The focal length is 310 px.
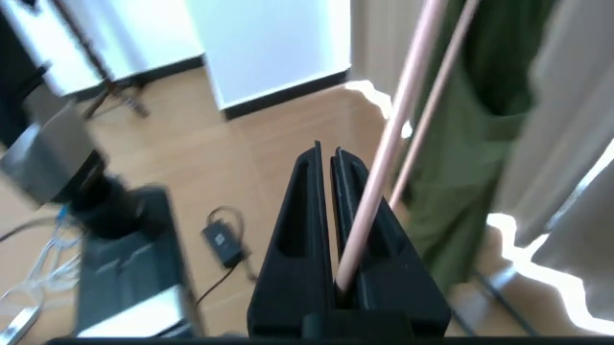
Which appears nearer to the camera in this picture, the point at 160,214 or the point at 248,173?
the point at 160,214

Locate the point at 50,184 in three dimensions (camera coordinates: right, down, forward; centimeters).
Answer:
(-28.0, 1.4, 33.8)

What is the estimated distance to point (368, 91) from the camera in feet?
5.41

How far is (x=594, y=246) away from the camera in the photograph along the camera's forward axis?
2.728 ft

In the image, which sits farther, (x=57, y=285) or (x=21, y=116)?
(x=57, y=285)

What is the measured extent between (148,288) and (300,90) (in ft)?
5.50

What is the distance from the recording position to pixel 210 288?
1173 mm

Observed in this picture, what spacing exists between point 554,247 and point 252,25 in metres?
1.62

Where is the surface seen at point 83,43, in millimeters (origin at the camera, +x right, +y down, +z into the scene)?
(-1347, -782, 1873)

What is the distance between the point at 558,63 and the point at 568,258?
582 millimetres

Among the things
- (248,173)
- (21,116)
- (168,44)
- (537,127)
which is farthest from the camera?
(168,44)

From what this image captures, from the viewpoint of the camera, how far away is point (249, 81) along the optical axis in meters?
1.86

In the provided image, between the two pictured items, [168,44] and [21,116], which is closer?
[21,116]

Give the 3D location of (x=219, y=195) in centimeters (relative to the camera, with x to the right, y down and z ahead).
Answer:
(-40.9, 11.5, 148.3)

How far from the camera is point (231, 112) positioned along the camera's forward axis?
188.8 cm

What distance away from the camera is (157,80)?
7.869ft

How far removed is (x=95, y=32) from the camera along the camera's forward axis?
2.06 m

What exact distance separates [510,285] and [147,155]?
1.83m

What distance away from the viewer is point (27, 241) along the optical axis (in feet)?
4.77

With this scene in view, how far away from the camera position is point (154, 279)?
1.378 feet

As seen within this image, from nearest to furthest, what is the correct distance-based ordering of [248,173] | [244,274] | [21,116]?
[21,116] → [244,274] → [248,173]

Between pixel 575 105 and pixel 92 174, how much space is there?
3.186ft

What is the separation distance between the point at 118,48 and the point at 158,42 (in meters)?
0.27
